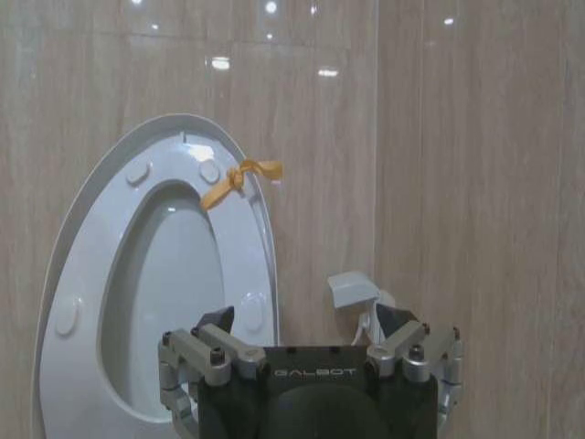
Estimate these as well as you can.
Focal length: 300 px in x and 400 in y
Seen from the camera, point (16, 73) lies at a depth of 74.7 centimeters.
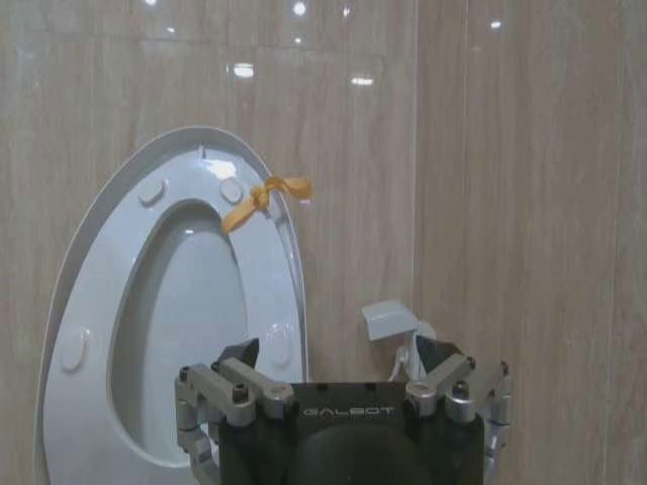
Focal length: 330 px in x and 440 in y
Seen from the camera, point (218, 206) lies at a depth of 53.0 centimeters.
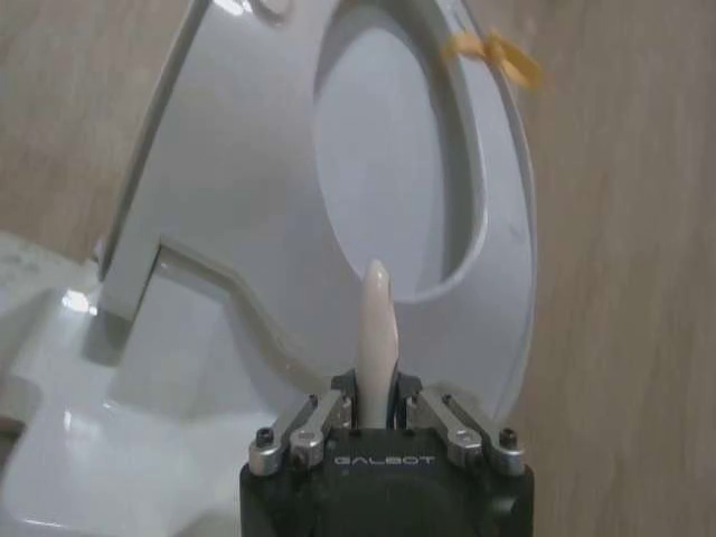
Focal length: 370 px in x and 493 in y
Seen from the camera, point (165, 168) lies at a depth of 24.2 centimeters.
